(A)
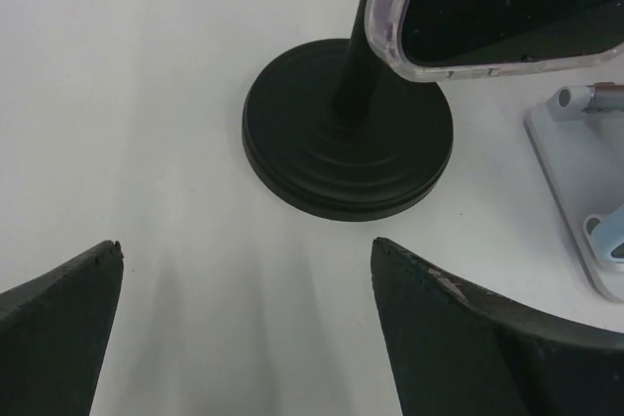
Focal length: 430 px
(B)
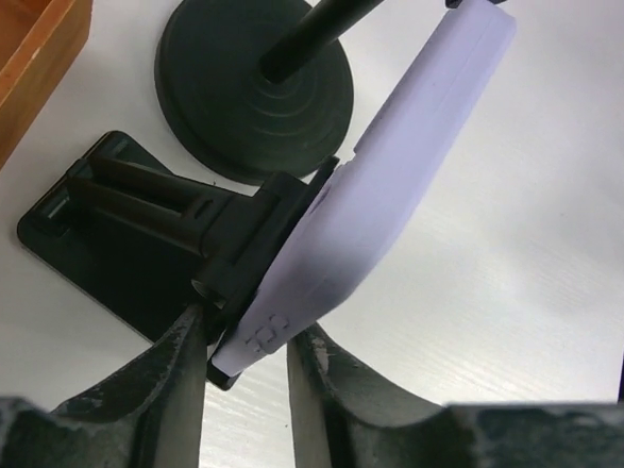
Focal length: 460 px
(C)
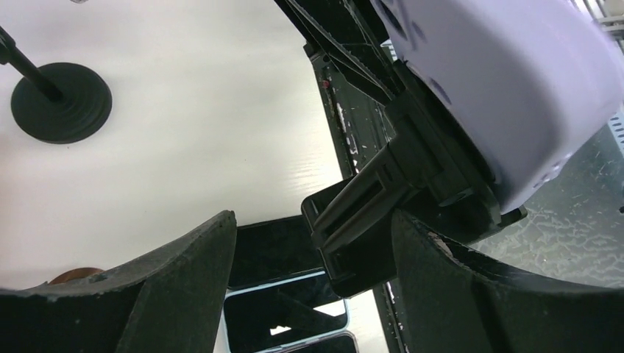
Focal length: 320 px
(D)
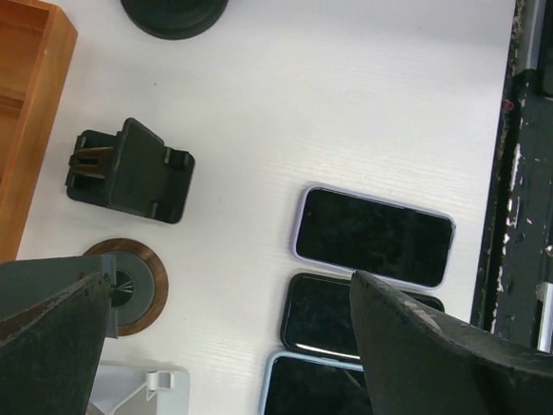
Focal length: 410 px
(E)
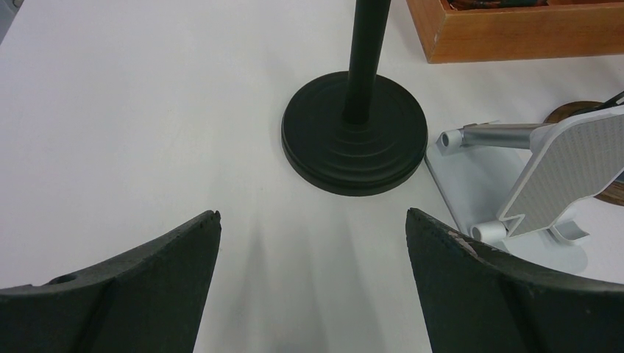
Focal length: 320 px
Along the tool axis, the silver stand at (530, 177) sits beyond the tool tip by 11 mm.
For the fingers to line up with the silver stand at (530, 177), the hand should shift 100 mm to the right.
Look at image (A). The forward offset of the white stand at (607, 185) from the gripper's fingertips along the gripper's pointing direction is 60 mm.
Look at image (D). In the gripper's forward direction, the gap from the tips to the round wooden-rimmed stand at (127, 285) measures 125 mm.
